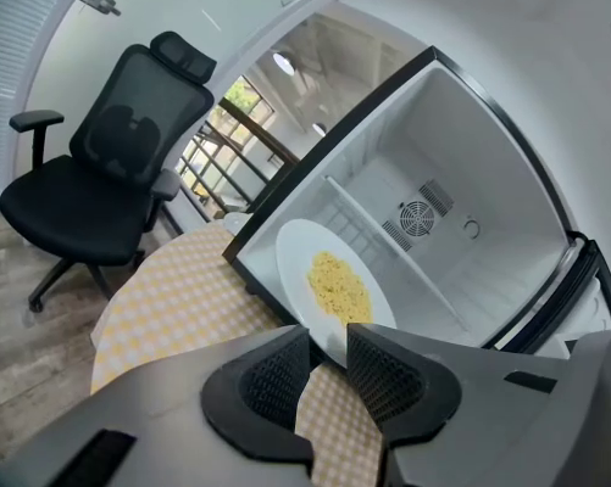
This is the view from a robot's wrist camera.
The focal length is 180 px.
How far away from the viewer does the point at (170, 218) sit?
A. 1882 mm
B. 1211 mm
B.
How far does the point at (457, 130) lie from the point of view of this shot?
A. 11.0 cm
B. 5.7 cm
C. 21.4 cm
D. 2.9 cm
C.
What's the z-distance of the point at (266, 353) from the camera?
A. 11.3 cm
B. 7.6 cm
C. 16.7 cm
B.
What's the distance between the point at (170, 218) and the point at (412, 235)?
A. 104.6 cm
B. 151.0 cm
B.
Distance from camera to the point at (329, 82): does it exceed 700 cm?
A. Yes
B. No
B.
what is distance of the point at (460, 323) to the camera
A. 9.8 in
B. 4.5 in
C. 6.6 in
A.
